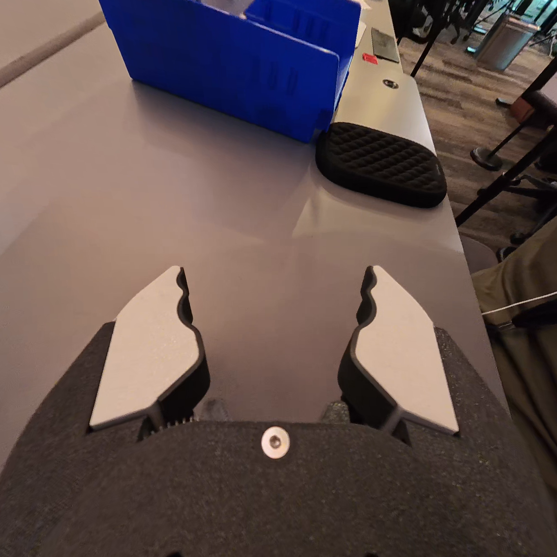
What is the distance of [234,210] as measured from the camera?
252mm

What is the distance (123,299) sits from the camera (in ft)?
0.616

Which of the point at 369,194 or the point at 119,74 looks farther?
the point at 119,74

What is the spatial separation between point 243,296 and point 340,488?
0.562 feet

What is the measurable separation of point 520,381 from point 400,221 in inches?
8.35

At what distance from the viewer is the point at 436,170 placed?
1.069ft

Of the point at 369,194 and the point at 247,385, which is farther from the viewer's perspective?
the point at 369,194

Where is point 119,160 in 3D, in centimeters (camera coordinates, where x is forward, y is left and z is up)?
(25.4, 17.3, 12.8)

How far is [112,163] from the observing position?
9.85 inches

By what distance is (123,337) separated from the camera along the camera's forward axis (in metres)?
0.078

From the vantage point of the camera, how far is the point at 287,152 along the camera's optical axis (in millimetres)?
315

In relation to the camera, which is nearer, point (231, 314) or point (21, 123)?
point (231, 314)

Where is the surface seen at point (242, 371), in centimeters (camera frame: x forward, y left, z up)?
(17.9, 2.8, -7.1)

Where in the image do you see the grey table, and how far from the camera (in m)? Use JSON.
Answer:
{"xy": [150, 195], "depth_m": 0.240}

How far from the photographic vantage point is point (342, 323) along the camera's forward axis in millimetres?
213

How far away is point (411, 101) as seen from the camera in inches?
18.05

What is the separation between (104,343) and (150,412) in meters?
0.032

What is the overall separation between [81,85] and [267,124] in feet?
0.792
